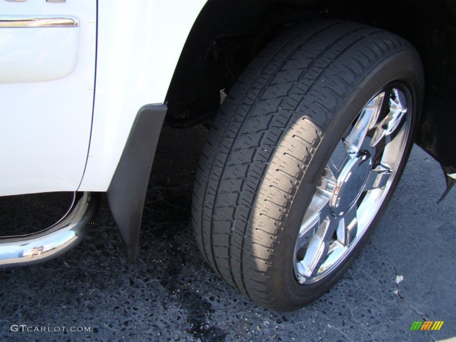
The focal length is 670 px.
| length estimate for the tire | 0.69 m. |
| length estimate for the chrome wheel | 0.60 m. |
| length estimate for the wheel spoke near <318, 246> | 0.20 m. |
